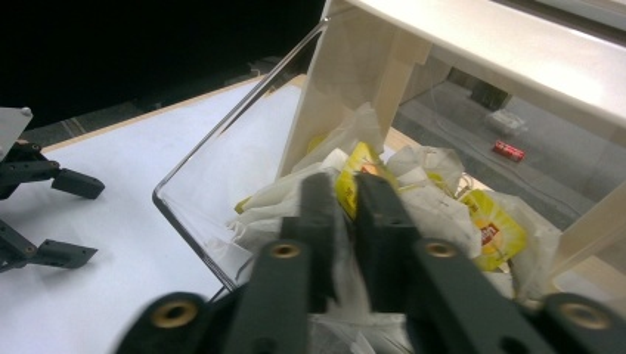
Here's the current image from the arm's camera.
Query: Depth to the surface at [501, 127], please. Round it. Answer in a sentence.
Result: Relative to the camera, the surface at [501, 127] sits at a depth of 174cm.
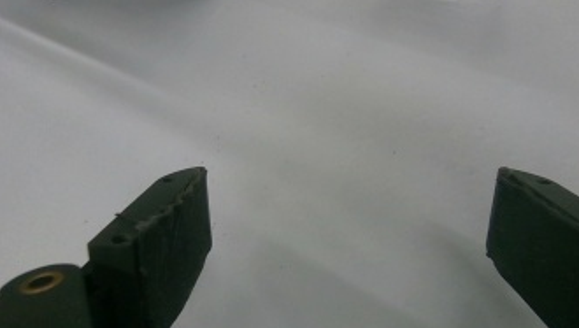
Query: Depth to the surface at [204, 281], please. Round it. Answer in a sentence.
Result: Relative to the camera, the surface at [204, 281] sits at a depth of 12cm.
